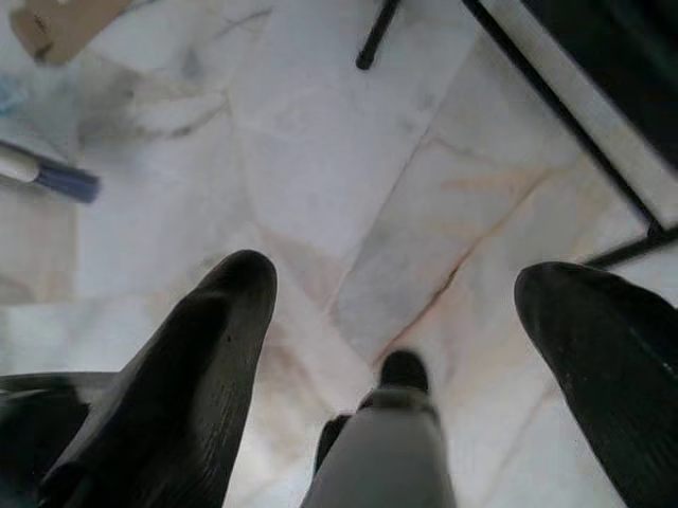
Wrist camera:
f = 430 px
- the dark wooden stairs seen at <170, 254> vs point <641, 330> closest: not found
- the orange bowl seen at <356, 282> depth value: not found
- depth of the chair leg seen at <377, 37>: 63.9 centimetres
